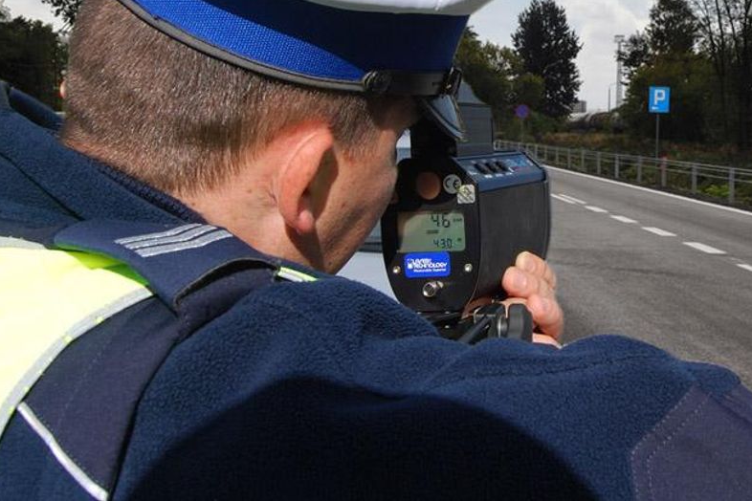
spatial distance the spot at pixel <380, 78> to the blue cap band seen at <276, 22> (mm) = 70
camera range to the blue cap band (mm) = 840
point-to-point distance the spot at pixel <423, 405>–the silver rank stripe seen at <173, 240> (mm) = 166
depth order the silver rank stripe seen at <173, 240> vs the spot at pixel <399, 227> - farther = spot at pixel <399, 227>
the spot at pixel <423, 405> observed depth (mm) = 704
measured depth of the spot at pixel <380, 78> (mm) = 869
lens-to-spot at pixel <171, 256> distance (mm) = 753
